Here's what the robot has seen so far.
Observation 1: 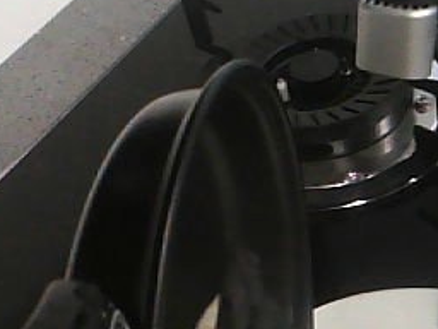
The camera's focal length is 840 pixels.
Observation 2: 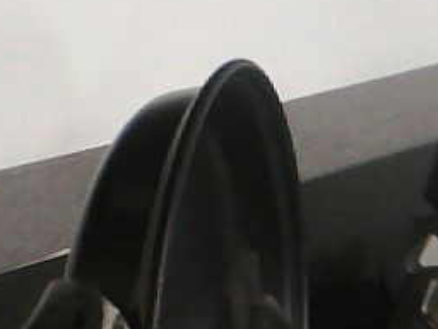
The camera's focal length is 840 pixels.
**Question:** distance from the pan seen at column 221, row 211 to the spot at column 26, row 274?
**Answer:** Roughly 31.4 cm

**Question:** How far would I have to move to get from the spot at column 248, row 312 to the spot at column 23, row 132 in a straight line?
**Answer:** Roughly 50.5 cm

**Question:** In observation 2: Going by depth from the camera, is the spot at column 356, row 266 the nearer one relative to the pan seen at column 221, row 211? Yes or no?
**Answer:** No

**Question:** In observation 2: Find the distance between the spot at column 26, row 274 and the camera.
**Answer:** Roughly 52.6 cm

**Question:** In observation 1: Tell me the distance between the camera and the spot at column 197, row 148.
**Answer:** Roughly 22.2 cm

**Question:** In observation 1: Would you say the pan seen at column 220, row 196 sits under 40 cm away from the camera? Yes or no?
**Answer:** Yes

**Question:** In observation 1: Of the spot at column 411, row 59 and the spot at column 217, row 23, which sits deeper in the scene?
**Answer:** The spot at column 217, row 23

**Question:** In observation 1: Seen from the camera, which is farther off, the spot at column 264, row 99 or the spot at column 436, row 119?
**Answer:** The spot at column 436, row 119

